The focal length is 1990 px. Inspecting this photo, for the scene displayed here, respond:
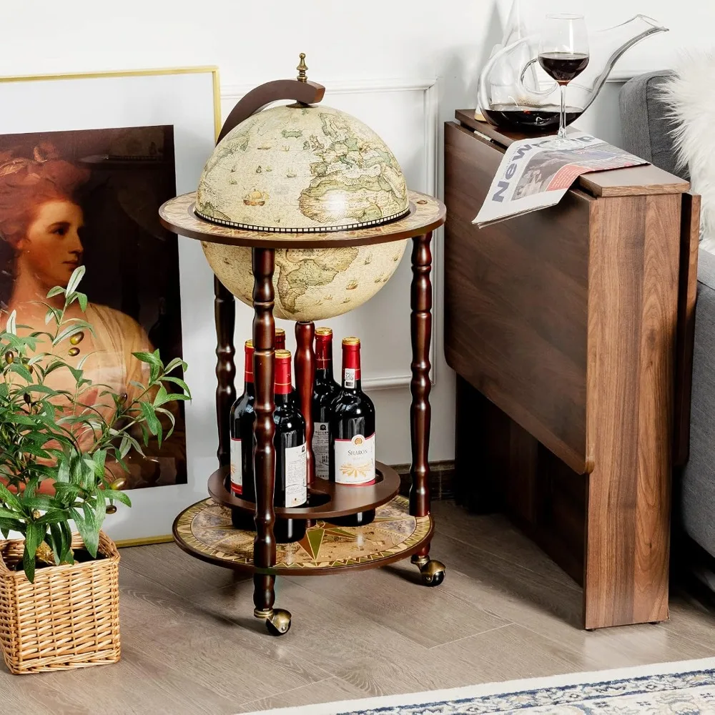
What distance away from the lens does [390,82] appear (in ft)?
14.6

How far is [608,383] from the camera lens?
3613mm

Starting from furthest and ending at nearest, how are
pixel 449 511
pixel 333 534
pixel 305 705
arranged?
pixel 449 511 → pixel 333 534 → pixel 305 705

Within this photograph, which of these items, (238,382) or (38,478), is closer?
(38,478)

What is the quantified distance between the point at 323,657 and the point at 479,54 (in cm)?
154

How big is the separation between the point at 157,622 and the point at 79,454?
1.89 feet

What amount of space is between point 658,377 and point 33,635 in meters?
1.24

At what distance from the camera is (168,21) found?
4195 mm

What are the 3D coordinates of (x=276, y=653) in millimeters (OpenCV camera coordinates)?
(-154, 562, 3774)

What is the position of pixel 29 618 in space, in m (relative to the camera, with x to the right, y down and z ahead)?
(-0.59, 0.47, 3.60)

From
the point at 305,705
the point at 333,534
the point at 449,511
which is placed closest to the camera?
the point at 305,705

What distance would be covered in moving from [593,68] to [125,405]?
128cm

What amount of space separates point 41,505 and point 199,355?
1.16m

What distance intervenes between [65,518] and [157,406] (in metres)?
0.36

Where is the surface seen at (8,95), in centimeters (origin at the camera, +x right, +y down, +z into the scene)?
(-72, -54, 407)

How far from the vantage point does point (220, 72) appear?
4307 millimetres

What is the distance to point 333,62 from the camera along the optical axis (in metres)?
4.41

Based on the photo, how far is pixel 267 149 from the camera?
3529 mm

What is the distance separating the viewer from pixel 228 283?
3827mm

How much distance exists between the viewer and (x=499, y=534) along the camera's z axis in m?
4.70

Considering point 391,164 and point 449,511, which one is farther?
point 449,511

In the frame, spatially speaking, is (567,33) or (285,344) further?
(285,344)

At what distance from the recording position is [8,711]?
3453 mm
